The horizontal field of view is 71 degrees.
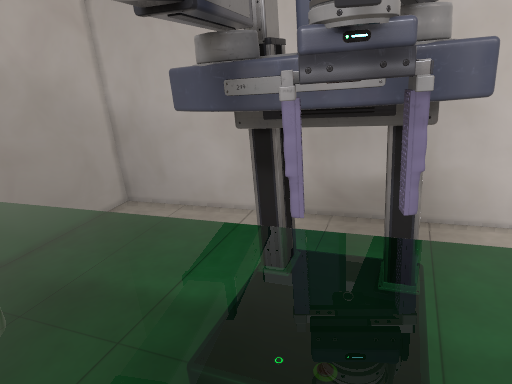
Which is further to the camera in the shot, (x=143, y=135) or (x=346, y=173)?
(x=143, y=135)

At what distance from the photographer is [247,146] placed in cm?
212.2

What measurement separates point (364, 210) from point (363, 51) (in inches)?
71.75

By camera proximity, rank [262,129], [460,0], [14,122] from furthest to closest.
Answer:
[14,122], [460,0], [262,129]

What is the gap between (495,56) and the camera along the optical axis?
540mm

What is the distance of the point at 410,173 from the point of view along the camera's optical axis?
0.28 m

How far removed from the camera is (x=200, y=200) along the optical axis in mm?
2388

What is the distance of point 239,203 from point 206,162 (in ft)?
1.09

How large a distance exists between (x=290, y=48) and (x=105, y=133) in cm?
136.5

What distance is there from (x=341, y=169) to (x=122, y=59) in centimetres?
151.0

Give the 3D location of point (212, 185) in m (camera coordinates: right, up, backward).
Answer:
(-0.280, 0.042, -2.311)

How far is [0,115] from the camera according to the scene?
1788 mm

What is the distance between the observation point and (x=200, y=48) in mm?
689

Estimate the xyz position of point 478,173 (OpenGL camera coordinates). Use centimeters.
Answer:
(106.0, 8.8, -170.9)

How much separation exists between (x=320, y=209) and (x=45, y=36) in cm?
182.0

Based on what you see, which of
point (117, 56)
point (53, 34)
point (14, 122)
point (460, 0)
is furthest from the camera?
point (117, 56)

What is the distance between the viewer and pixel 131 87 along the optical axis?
2.29 metres

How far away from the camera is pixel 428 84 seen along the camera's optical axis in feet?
0.85

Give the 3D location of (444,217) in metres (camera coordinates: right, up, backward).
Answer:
(0.965, -0.131, -1.836)

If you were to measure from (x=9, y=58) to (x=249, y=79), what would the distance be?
177.4 centimetres

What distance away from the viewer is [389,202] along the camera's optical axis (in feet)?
2.88

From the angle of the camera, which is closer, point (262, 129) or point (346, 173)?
point (262, 129)

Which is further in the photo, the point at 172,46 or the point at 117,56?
the point at 117,56
